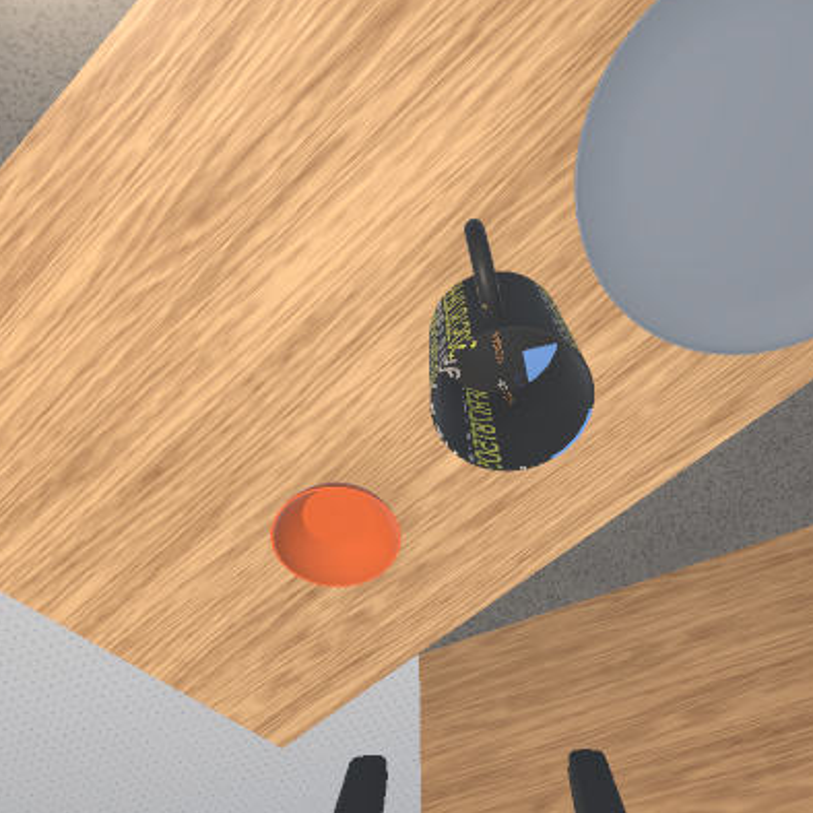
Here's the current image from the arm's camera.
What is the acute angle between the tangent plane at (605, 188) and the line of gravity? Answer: 74 degrees
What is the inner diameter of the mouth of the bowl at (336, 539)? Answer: 7.7 centimeters
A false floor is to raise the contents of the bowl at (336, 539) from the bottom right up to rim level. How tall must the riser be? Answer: 2.3 centimeters
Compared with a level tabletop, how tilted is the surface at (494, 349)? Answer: 0 degrees
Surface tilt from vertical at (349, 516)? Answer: 90 degrees
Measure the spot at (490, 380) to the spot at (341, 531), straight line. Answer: 14.5 centimeters
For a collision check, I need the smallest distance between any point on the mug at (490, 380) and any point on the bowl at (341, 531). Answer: 7.9 centimeters
